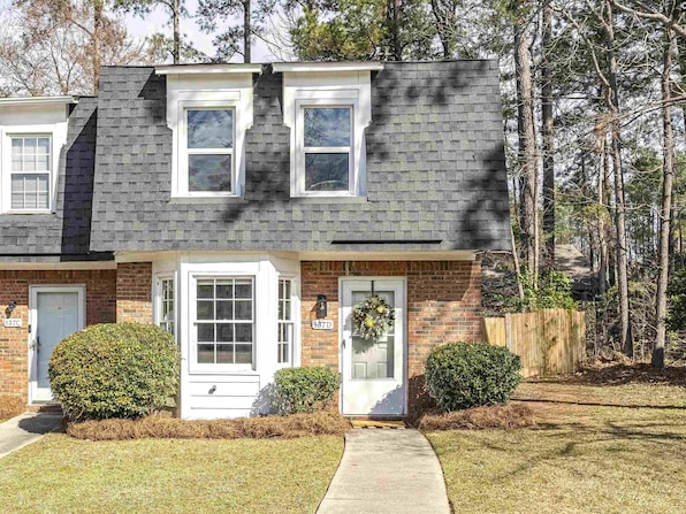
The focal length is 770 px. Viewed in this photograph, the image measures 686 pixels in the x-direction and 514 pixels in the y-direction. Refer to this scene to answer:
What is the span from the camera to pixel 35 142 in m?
13.6

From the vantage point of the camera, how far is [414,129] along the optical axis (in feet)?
40.7

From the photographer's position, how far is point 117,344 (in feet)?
35.6

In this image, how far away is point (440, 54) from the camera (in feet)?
80.4

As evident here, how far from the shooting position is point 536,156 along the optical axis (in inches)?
644

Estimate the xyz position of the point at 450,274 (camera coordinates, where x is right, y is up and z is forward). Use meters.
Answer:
(1.76, -0.28, 12.60)

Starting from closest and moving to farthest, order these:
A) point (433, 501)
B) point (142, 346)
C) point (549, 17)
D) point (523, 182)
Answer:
point (433, 501) → point (142, 346) → point (549, 17) → point (523, 182)

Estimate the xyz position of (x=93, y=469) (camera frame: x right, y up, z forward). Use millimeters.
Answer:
(-2866, -2449, 8818)

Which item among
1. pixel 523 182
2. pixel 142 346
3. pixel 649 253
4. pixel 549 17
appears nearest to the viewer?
pixel 142 346

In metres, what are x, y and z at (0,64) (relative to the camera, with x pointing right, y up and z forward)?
(-11.90, 6.68, 26.61)

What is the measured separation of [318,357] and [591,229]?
681 inches

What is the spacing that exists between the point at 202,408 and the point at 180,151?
407 centimetres

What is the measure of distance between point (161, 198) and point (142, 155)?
0.78 m

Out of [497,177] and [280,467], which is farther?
[497,177]

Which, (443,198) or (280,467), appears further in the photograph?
(443,198)

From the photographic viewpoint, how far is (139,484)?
8.11m

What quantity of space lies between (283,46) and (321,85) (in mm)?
14081

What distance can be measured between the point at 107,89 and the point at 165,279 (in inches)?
129

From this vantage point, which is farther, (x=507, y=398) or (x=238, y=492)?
(x=507, y=398)

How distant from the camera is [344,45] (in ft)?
74.8

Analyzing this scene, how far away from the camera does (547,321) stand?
18.9 meters

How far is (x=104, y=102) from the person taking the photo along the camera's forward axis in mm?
12489

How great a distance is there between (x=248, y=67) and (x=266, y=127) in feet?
3.19
